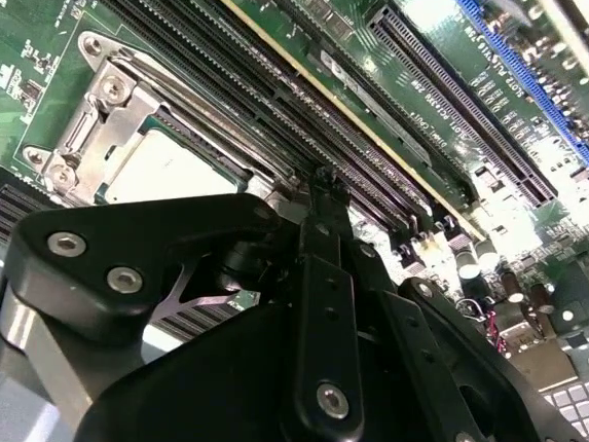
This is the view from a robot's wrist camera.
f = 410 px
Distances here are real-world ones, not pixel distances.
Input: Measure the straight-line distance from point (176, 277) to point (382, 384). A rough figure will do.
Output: I'd say 5 centimeters.
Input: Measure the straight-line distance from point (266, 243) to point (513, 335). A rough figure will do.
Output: I'd say 13 centimeters.
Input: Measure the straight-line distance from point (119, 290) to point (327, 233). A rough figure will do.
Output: I'd say 7 centimeters.
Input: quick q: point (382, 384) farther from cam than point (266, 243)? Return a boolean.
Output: false
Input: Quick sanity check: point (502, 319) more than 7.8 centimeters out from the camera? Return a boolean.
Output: true
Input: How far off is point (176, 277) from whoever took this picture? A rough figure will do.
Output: Somewhere near 9 centimeters.
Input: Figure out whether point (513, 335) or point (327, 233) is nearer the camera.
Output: The closer one is point (327, 233).
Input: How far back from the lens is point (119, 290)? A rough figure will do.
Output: It's roughly 7 centimeters from the lens.
